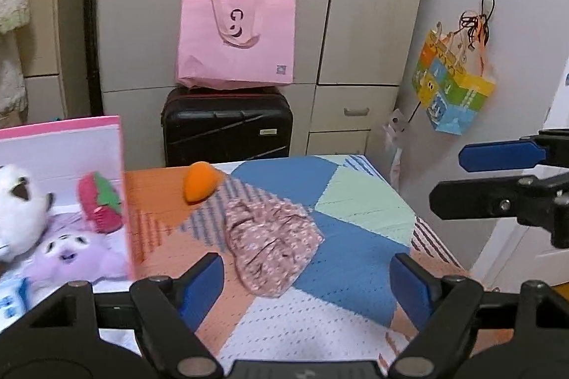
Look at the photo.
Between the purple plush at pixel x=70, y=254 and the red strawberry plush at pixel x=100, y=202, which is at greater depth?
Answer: the red strawberry plush
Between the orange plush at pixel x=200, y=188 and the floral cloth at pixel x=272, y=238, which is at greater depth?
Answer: the orange plush
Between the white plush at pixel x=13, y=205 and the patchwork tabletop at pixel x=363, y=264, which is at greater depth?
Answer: the patchwork tabletop
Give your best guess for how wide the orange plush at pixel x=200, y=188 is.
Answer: 5.1 centimeters
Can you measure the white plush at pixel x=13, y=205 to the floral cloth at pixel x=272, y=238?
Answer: 23.8 centimeters
